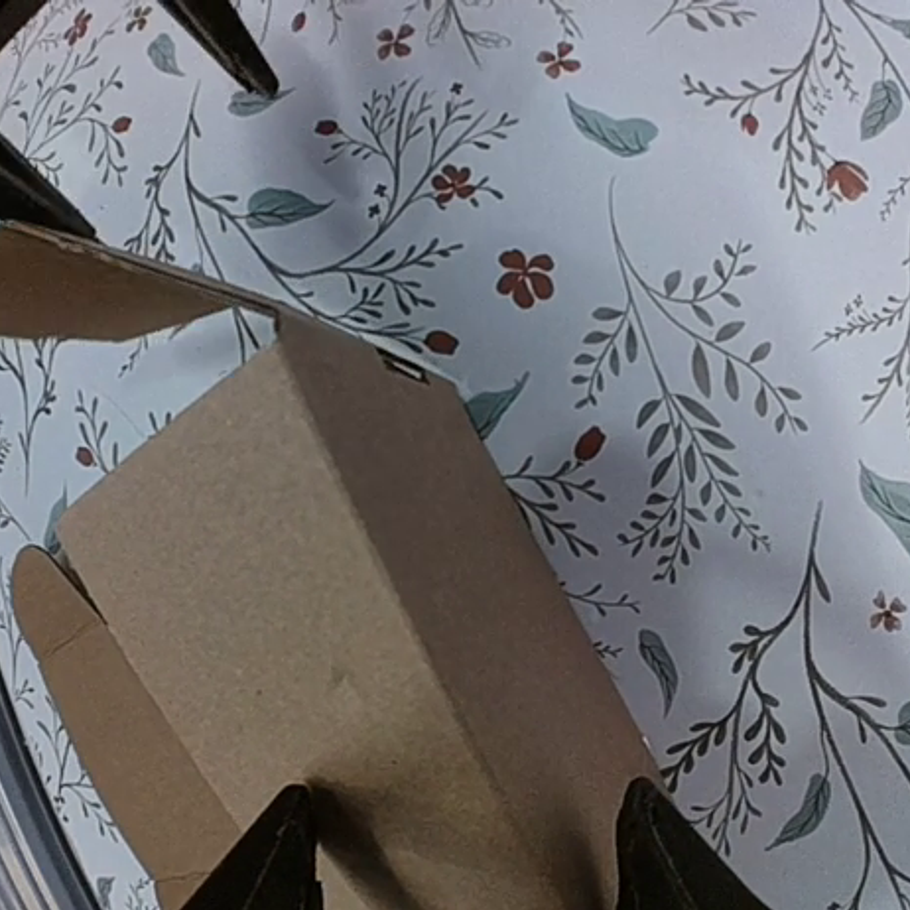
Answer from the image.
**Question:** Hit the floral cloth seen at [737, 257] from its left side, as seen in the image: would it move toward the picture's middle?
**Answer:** no

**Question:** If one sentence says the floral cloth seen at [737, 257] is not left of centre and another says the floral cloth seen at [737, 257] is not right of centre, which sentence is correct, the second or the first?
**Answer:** the first

